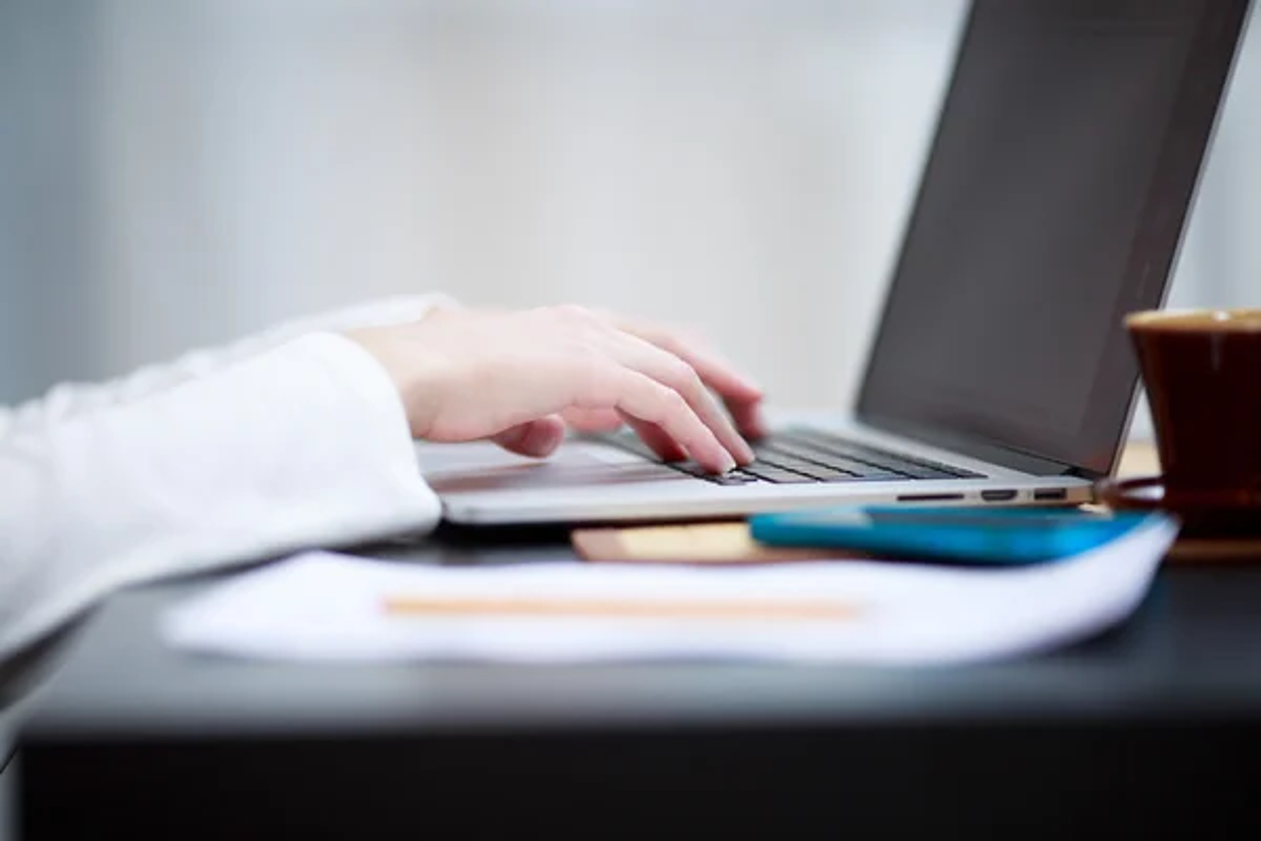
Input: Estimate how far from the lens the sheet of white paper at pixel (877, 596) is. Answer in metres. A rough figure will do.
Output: Depth: 0.66 m.
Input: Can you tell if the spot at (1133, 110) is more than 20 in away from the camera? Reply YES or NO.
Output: YES
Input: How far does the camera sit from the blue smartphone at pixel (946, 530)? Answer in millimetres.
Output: It's 716 mm away.
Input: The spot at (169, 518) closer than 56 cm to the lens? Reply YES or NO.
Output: NO
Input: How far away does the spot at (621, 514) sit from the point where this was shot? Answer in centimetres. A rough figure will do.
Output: 80 cm, roughly.
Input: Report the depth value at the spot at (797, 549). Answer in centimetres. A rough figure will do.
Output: The spot at (797, 549) sits about 75 cm away.
